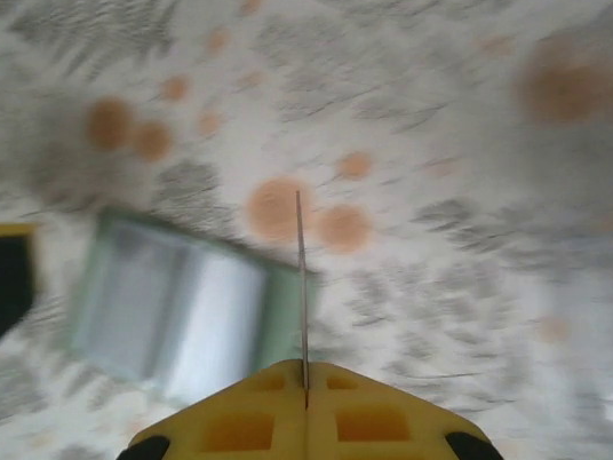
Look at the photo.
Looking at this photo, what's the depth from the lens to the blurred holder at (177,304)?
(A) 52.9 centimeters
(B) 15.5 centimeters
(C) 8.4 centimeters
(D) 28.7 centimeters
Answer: D
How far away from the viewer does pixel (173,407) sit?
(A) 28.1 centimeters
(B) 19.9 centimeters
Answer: A
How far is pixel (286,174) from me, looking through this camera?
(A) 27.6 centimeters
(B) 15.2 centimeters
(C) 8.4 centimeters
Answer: A
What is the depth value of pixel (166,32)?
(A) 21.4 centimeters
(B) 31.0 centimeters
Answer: B
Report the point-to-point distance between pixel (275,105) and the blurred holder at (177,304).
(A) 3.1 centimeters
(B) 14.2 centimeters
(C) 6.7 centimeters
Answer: B
